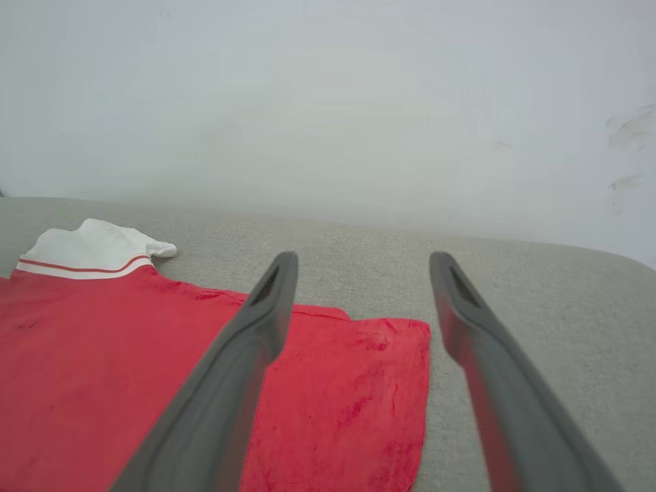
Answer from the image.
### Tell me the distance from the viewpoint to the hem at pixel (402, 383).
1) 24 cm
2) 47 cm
1) 24 cm

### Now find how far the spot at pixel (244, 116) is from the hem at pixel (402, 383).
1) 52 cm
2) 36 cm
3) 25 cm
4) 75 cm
1) 52 cm

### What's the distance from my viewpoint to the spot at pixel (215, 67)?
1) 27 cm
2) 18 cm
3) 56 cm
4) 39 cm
3) 56 cm

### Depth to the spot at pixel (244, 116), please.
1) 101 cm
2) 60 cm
2) 60 cm

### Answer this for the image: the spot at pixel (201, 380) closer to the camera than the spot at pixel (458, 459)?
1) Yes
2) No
1) Yes

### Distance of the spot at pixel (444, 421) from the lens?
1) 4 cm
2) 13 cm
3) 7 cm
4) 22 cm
4) 22 cm

